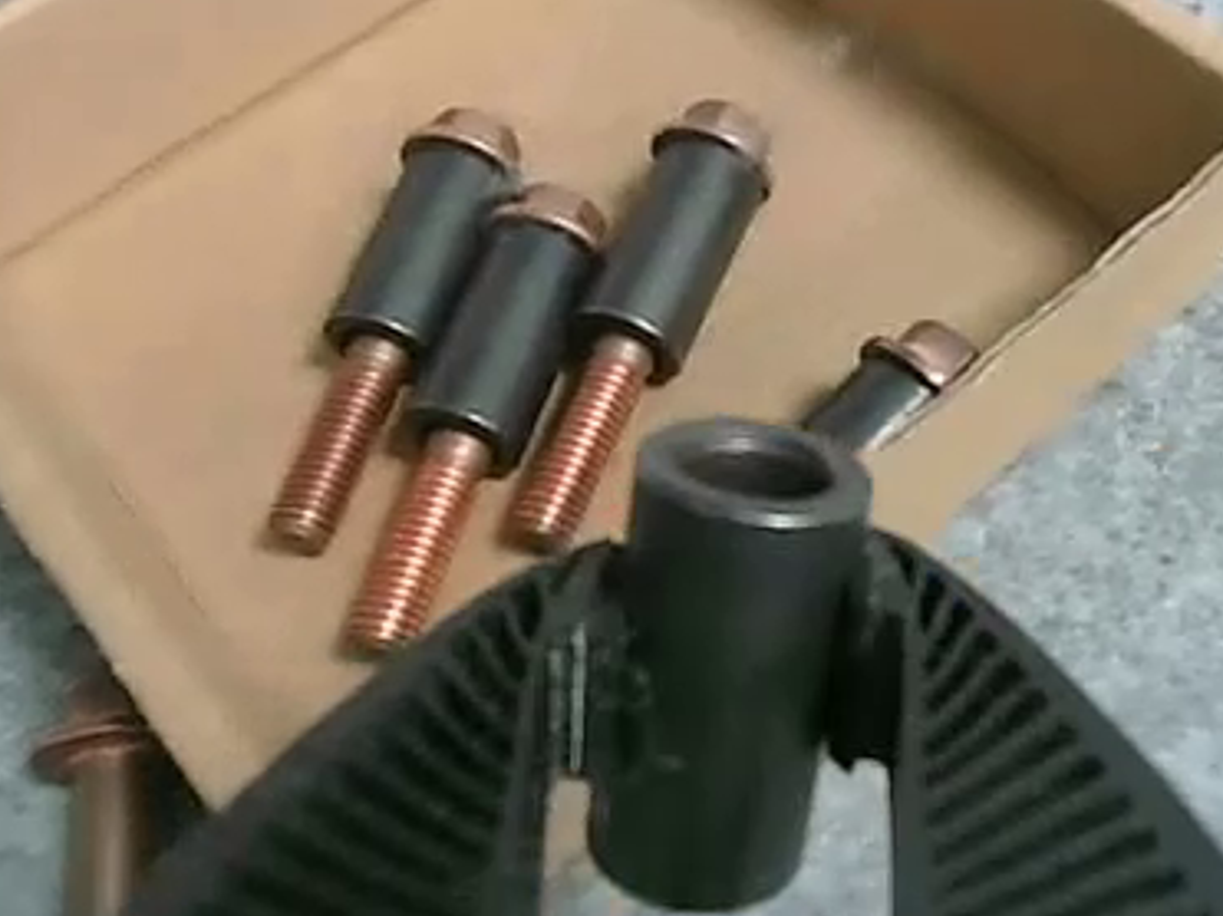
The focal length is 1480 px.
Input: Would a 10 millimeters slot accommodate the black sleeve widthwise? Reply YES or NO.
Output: NO
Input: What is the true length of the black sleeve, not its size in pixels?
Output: about 40 millimeters
